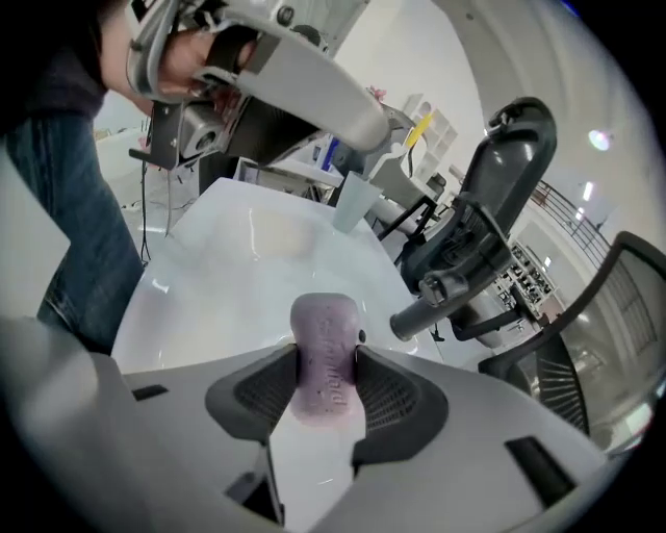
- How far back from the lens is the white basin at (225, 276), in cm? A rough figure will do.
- 17 cm
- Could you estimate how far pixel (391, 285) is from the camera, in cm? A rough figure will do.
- 28 cm
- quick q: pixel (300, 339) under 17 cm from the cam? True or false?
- true
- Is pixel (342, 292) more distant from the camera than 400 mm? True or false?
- false
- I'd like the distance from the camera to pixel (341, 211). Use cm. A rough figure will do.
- 32 cm
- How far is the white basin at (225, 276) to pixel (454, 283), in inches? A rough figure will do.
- 9 in
